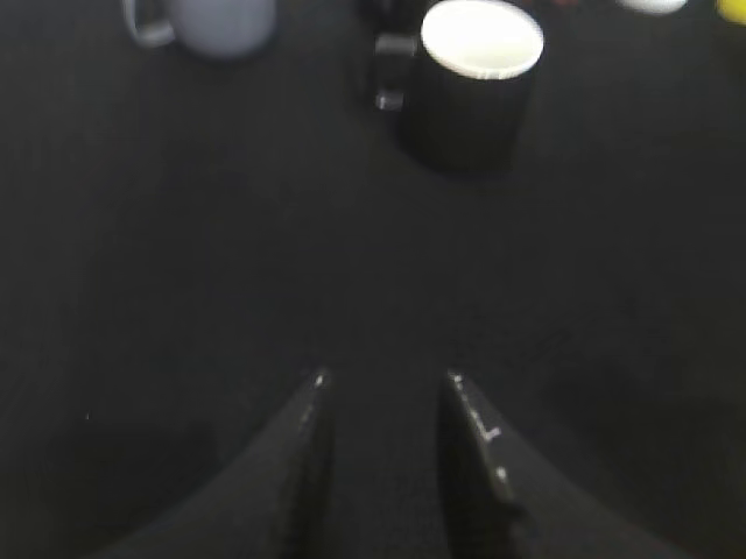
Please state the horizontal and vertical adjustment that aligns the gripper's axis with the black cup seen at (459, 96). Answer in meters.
0.05 meters right and 0.04 meters up
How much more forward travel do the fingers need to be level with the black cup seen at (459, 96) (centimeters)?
28 centimeters
